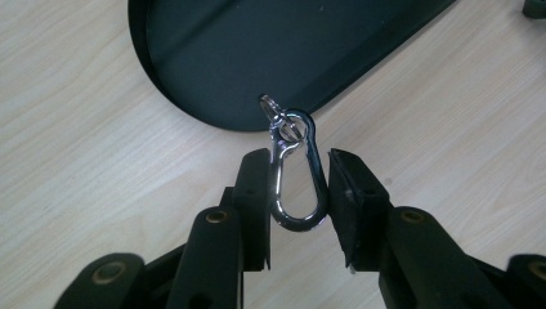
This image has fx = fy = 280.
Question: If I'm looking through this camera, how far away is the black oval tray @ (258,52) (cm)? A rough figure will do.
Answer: 21 cm

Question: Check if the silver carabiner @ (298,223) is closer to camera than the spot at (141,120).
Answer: yep

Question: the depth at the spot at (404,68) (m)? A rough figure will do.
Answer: 0.23 m

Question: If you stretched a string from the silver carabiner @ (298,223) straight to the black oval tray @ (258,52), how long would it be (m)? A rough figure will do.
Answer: 0.16 m

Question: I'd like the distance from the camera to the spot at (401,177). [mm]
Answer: 229 mm

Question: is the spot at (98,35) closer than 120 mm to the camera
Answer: nope

